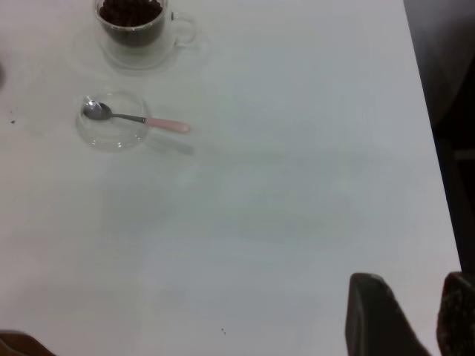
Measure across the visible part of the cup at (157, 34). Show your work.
Actual size ~ 13.5 cm
Endpoints: (95, 34), (195, 34)
Size in pixels = 195 - 95 = 100 px
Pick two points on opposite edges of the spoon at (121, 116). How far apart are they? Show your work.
Actual size ~ 12.6 cm
Endpoints: (83, 107), (183, 132)
Size in pixels = sqrt((183 - 83)**2 + (132 - 107)**2) = 103 px
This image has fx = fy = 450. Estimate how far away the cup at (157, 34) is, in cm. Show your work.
Depth = focal length * actual size / size in pixels = 450 * 13.5 / 100 = 60.8 cm
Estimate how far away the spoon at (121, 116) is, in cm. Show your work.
Depth = focal length * actual size / size in pixels = 450 * 12.6 / 103 = 55.0 cm
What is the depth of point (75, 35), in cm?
61.6
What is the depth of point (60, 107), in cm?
55.9
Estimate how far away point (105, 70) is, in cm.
59.0
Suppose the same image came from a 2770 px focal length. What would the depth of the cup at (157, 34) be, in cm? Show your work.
Depth = focal length * actual size / size in pixels = 2770 * 13.5 / 100 = 373.9 cm
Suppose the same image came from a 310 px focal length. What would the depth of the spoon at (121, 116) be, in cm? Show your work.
Depth = focal length * actual size / size in pixels = 310 * 12.6 / 103 = 37.9 cm
